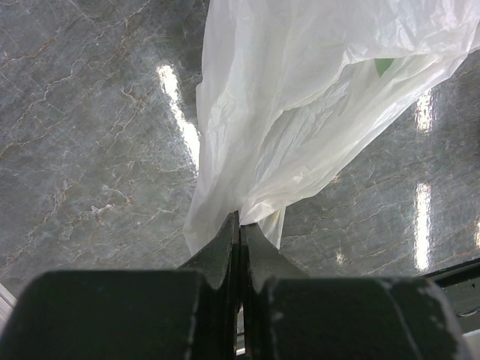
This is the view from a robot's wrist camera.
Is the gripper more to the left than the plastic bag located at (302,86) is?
Yes.
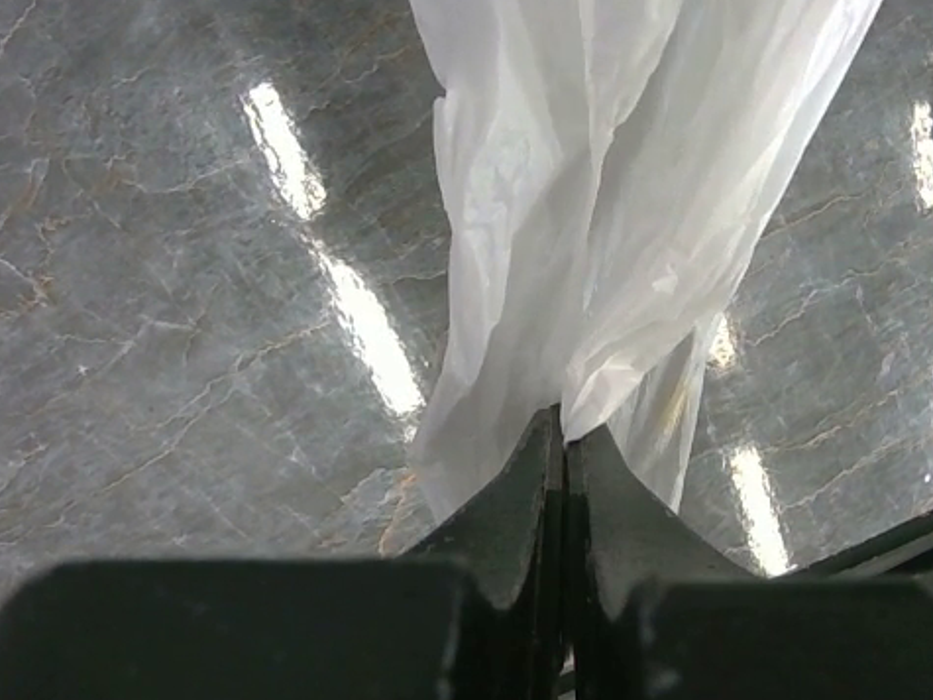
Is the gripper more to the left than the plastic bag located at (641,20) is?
Yes.
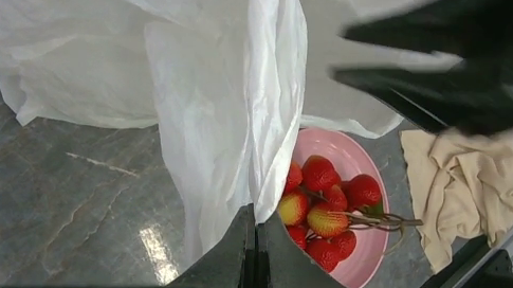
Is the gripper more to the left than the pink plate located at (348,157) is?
Yes.
